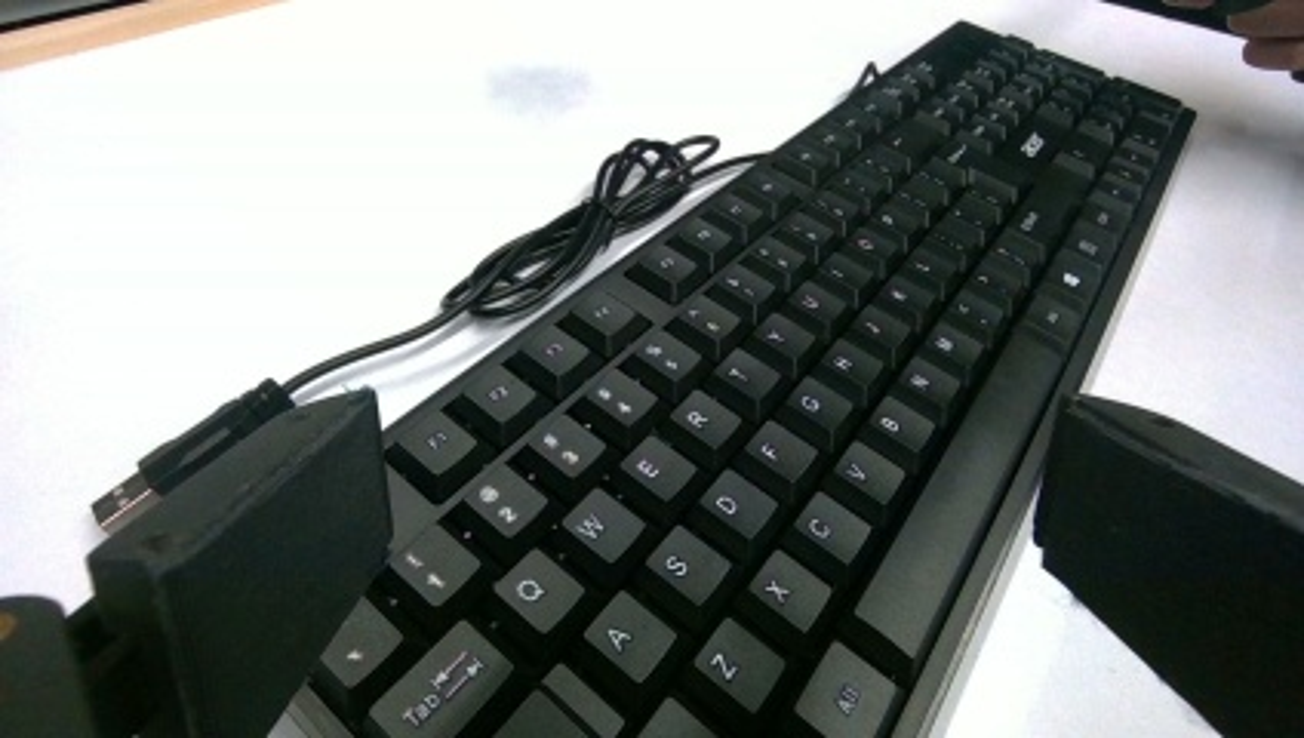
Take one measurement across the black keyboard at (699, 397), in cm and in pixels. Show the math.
Physical span ~ 13.0 cm
Endpoints: (532, 324), (1011, 534)
Apparent span = sqrt((1011 - 532)**2 + (534 - 324)**2) = 523 px
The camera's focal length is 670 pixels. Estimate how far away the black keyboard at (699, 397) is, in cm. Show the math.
Distance from the camera = focal length * physical span / apparent span = 670 * 13.0 / 523 = 16.7 cm
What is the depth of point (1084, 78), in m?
0.34
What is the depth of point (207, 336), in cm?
19.2
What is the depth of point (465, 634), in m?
0.12
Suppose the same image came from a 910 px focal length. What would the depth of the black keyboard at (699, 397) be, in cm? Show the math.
Distance from the camera = focal length * physical span / apparent span = 910 * 13.0 / 523 = 22.6 cm
